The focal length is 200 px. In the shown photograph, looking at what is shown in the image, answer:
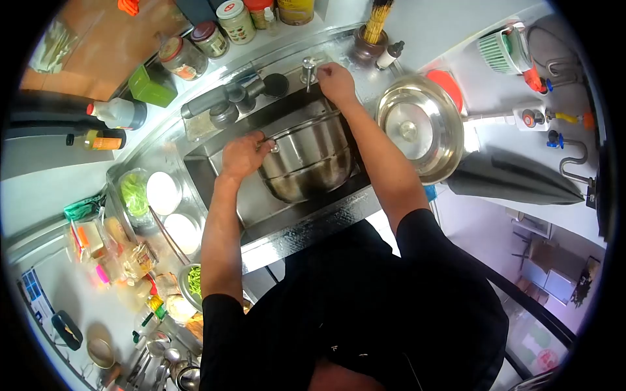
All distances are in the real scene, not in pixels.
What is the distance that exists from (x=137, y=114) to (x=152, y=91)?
13.0 cm

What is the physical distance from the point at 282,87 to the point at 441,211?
64.18 inches

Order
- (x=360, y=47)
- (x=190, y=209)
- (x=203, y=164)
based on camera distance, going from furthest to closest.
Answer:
(x=203, y=164)
(x=190, y=209)
(x=360, y=47)

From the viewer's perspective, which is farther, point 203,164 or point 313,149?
point 203,164

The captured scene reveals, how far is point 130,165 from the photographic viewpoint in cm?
59.3

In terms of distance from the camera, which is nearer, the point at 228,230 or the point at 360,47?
the point at 228,230

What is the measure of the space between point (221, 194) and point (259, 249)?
31.7cm

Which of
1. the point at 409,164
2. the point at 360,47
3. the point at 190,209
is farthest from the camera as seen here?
the point at 190,209

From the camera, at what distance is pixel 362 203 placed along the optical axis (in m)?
0.622

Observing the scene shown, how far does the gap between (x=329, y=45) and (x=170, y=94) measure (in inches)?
19.99

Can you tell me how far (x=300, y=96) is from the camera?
2.343 ft

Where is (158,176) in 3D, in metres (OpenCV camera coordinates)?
(-0.463, -0.047, 0.498)

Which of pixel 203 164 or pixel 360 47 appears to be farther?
pixel 203 164

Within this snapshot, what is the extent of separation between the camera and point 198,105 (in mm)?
250

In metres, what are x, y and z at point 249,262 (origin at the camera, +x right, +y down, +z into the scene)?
(-0.198, 0.241, 0.632)

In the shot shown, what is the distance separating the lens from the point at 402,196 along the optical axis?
324 millimetres

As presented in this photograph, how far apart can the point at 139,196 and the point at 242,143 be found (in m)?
0.430

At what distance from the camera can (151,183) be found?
1.642ft

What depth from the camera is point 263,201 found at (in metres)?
0.791

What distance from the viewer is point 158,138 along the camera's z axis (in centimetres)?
55.2

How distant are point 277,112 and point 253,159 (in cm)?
40.6

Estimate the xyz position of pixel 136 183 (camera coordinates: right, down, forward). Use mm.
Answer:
(-551, -28, 468)

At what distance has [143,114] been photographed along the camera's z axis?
426 mm
